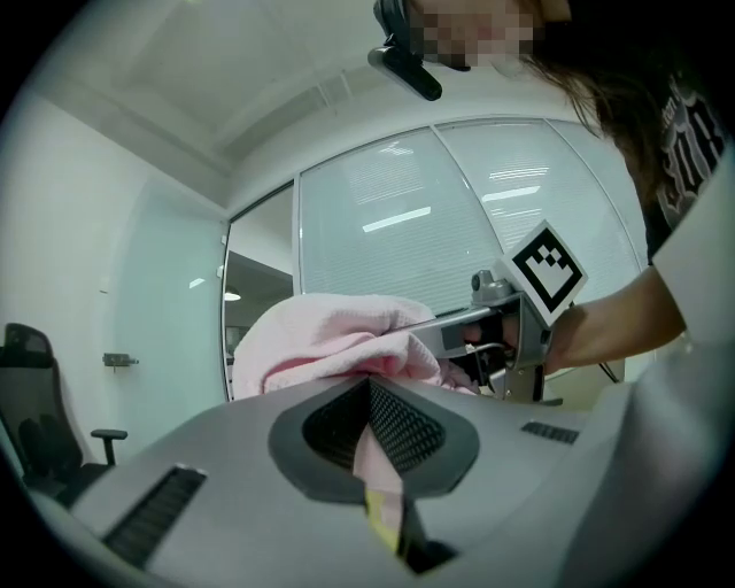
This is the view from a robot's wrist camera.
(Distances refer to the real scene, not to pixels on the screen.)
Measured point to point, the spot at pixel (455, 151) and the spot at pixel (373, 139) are 58.3 cm apart.
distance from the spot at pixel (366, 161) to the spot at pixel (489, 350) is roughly 129.8 cm
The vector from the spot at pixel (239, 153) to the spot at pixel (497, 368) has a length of 287.0 cm.
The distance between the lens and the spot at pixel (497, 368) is 13.2 cm.
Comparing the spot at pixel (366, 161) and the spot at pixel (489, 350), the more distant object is the spot at pixel (366, 161).
